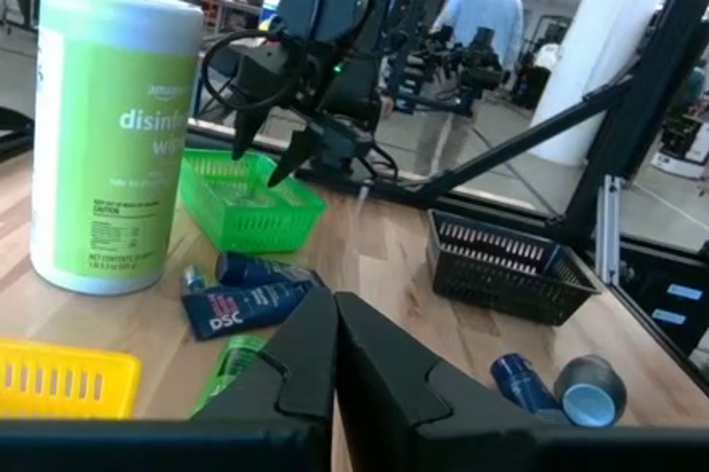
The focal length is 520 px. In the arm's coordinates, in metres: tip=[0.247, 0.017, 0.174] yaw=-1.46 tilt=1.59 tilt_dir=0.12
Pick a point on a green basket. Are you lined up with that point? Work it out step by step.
Green basket: at (257, 219)
Where the gripper would land, going straight down: below the picture
Error right in the picture ~ -0.016 m
Error up in the picture ~ 0.376 m
Picture right, in the arm's axes = (cos(yaw), sin(yaw)) = (cos(-1.46), sin(-1.46)) = (0.111, -0.994)
Picture up, in the arm's axes = (-sin(yaw), cos(yaw)) = (0.994, 0.111)
Move = error right * picture right + error up * picture up = -0.016 * (0.111, -0.994) + 0.376 * (0.994, 0.111) = (0.372, 0.058) m
Goal = tip + move = (0.247, 0.017) + (0.372, 0.058) = (0.619, 0.075) m
Distance to move = sqrt(0.372**2 + 0.058**2) = 0.376 m
Lined up (within 0.02 m)? 0.376 >= 0.02, so no
